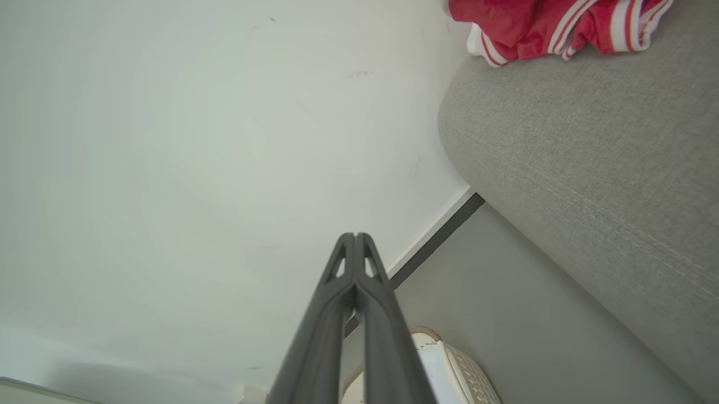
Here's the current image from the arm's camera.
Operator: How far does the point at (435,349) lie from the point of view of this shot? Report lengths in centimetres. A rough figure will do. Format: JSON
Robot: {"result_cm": 50}
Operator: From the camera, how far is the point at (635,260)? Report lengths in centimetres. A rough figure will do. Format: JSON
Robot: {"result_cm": 16}
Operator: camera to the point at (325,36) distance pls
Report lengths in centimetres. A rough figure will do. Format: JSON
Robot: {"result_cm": 46}
